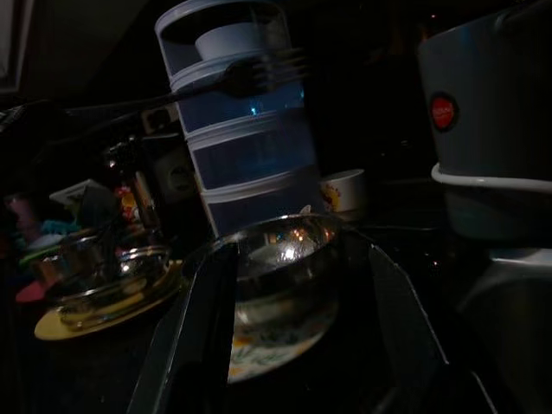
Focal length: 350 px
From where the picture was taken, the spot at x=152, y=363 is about 2.6 inches away.
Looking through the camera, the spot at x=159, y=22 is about 23.4 inches away.
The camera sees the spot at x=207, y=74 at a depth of 22.9 inches.
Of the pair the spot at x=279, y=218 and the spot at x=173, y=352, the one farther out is the spot at x=279, y=218.
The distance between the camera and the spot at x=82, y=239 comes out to 28.8 inches.
